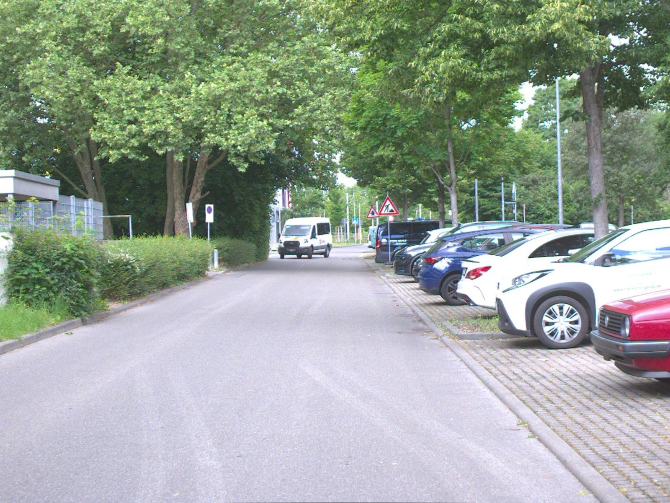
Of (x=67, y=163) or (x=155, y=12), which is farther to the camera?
(x=67, y=163)

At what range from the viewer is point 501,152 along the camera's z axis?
171 feet

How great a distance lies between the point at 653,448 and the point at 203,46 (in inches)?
1828

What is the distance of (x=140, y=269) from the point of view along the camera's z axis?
2982 cm

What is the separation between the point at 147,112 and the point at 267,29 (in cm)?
615

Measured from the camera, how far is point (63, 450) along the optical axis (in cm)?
1023

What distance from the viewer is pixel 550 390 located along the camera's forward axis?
13621mm

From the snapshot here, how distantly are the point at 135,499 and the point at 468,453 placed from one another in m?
2.69

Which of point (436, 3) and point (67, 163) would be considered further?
point (67, 163)

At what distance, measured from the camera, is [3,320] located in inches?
774

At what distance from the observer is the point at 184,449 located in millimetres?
10253

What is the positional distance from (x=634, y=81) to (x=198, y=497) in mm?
15261

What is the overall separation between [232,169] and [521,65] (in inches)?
1847

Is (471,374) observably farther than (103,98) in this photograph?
No

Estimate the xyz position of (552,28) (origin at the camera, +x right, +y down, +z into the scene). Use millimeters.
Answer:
(2763, -2812, 18245)

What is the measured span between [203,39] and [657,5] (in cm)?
3653

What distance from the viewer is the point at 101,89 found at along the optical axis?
54280 mm

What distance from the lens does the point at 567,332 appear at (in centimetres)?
1733

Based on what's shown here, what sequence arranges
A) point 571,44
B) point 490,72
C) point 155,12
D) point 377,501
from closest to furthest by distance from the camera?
point 377,501
point 571,44
point 490,72
point 155,12

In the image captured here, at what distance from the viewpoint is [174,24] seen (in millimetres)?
52778

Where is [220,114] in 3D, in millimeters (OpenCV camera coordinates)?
(-4271, -5091, 53542)

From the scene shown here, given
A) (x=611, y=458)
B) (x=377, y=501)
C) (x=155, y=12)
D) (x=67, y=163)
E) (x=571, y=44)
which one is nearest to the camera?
(x=377, y=501)

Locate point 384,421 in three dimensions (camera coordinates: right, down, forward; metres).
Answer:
(0.40, 1.38, 11.78)
